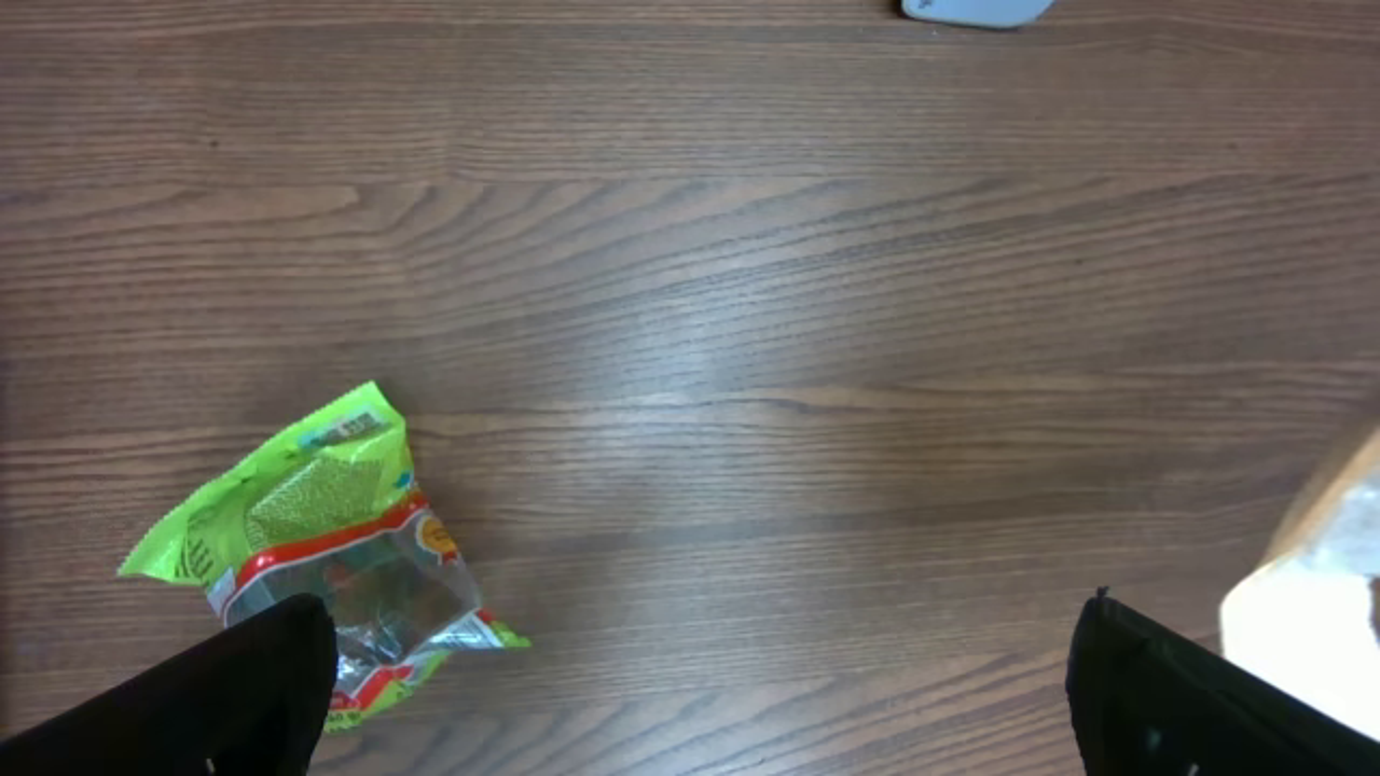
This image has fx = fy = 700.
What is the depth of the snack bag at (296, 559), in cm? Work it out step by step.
True size ≈ 12.7 cm
Edges: (242, 461), (380, 710)
Apparent size = sqrt((380 - 242)^2 + (710 - 461)^2) = 285 px
Distance from the camera = focal length * true size / apparent size = 700 * 12.7 / 285 = 31.2 cm
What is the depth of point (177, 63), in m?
0.356
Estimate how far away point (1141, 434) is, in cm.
42.8
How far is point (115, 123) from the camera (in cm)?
35.0
